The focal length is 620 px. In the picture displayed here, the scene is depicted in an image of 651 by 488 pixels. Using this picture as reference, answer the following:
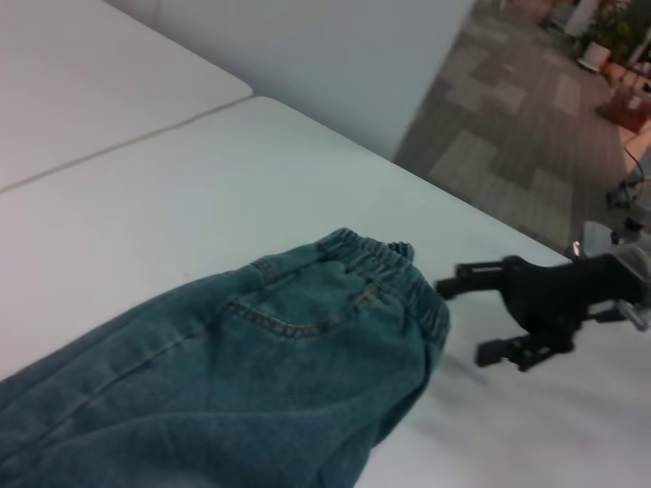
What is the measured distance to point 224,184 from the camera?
597mm

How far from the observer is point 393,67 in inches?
30.53

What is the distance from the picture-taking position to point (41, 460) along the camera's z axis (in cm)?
30.0

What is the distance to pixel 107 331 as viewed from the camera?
15.29 inches

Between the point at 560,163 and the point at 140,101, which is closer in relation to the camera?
the point at 140,101

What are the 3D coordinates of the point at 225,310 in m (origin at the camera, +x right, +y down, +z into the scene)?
(-0.065, 0.045, 0.433)

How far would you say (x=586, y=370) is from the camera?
56.5cm

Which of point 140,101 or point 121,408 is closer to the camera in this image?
point 121,408

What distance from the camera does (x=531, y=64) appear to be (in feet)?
16.31

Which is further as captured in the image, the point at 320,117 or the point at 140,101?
the point at 320,117

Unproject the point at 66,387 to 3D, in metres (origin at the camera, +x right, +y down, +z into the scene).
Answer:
(-0.136, 0.076, 0.337)

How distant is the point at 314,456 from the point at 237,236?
0.24 meters

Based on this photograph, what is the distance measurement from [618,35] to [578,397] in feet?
20.70

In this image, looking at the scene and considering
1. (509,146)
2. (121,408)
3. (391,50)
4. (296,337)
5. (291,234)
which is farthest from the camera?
(509,146)

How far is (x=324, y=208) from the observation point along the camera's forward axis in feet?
2.07

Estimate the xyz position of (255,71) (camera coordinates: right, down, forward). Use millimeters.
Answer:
(-85, -239, 845)

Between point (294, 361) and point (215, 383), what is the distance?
0.198ft

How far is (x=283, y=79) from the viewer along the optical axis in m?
0.84

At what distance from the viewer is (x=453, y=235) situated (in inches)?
27.13

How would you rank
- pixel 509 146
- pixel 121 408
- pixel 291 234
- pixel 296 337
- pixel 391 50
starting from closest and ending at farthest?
1. pixel 121 408
2. pixel 296 337
3. pixel 291 234
4. pixel 391 50
5. pixel 509 146

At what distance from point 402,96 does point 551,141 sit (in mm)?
2989

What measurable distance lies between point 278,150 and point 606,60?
620.2 centimetres

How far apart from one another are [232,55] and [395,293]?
1.583ft
